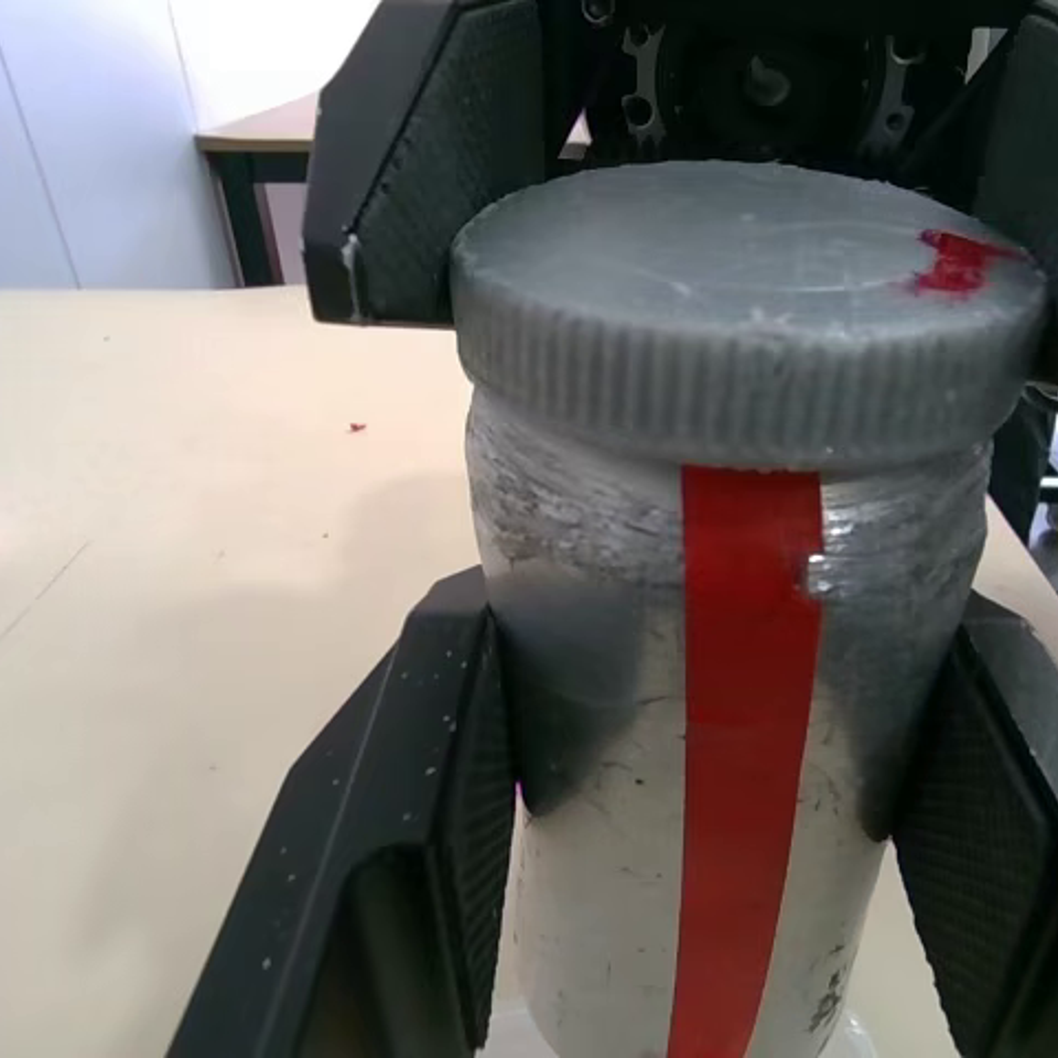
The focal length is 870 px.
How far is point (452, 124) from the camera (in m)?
0.068
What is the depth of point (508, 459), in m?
0.066
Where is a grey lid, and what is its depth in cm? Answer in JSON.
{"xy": [717, 314], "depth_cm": 5.6}
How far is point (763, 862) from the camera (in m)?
0.075
